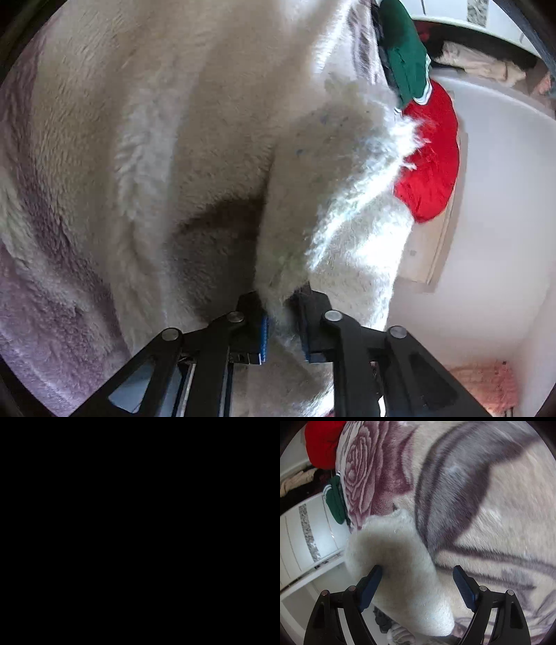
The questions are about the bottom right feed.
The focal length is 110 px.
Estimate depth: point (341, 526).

Around 1172 mm

